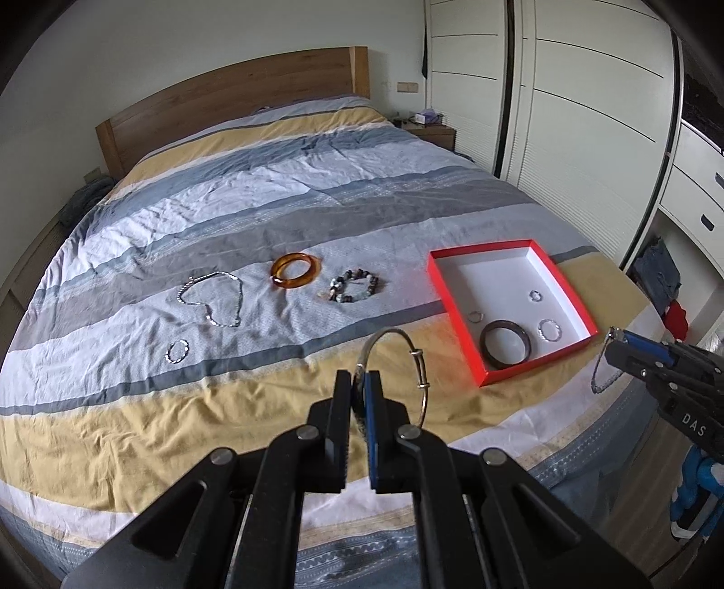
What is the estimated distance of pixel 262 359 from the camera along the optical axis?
333 mm

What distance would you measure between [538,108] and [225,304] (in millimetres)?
1540

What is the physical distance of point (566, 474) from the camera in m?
0.20

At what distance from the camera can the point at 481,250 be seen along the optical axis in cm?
41.0

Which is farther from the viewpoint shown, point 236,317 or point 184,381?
point 236,317

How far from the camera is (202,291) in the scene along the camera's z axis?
41.5 centimetres

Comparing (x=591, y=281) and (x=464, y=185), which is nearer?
(x=591, y=281)

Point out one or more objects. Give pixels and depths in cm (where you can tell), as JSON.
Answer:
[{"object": "box", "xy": [457, 313], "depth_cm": 32.5}, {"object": "amber bangle", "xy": [295, 271]}, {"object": "silver chain", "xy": [213, 299]}, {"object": "headboard", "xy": [226, 100], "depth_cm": 121.5}, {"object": "thin silver bangle", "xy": [407, 358]}, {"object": "small silver ring bracelet", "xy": [177, 352]}]

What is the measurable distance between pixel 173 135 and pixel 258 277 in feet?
5.33

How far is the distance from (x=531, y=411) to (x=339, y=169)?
756mm

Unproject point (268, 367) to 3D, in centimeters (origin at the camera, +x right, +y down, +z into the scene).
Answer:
(-11.1, 7.7, 32.5)

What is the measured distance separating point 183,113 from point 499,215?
1807 mm

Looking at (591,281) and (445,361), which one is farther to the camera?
(591,281)

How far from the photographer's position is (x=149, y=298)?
1.349 feet

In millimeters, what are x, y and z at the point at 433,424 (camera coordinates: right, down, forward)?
(79, 126, 266)

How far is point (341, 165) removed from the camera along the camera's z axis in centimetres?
77.5

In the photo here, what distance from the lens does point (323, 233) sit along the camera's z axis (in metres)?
0.50

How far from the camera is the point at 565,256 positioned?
1.427ft
